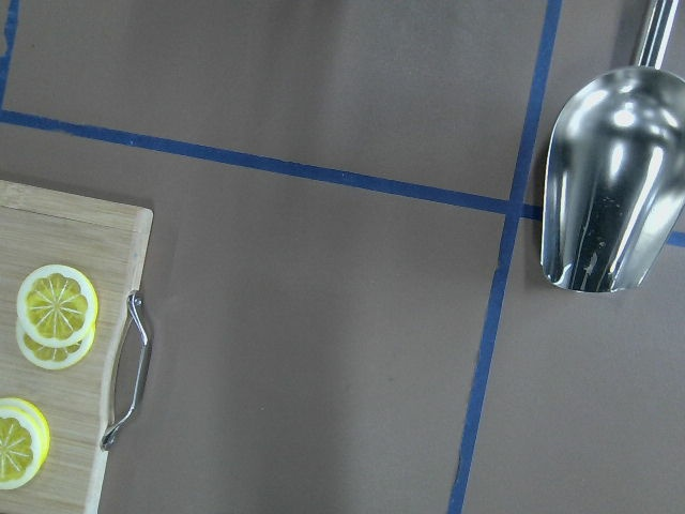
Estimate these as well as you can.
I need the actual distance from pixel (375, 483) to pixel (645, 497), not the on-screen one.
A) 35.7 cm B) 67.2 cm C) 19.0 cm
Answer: C) 19.0 cm
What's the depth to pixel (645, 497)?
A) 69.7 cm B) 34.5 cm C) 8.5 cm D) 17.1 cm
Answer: B) 34.5 cm
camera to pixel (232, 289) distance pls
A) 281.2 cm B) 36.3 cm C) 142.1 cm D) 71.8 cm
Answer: B) 36.3 cm
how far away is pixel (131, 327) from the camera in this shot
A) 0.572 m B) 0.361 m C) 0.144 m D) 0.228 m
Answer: B) 0.361 m
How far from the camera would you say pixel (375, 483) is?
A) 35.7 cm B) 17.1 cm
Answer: A) 35.7 cm
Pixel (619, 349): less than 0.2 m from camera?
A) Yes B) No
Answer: B) No
